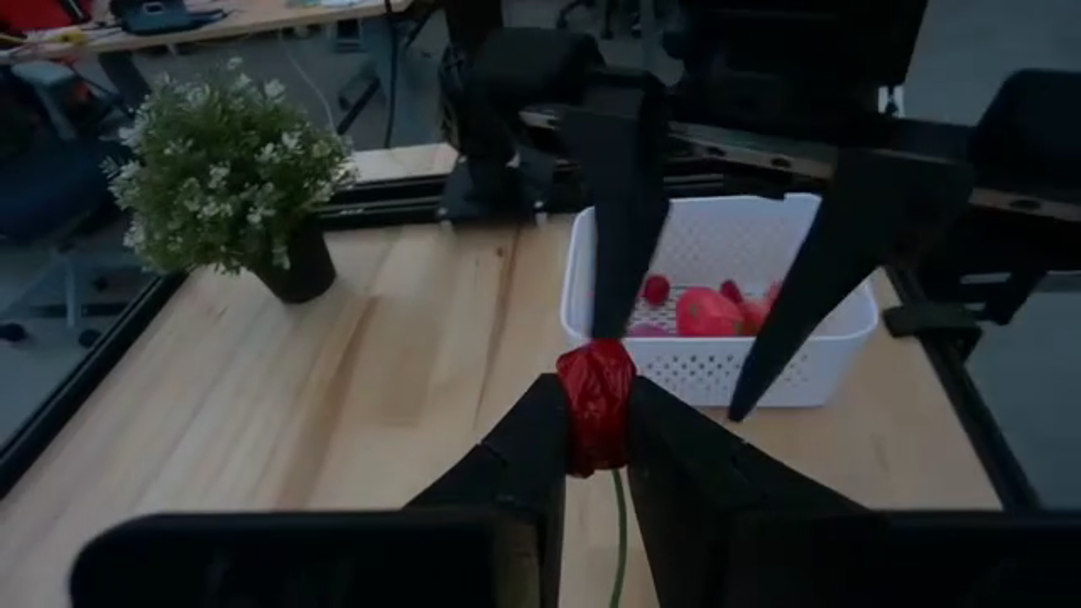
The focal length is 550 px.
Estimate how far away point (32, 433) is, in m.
0.468
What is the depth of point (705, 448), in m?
0.073
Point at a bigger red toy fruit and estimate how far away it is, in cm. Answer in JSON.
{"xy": [706, 313], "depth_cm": 40.8}
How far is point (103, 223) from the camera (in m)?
2.288
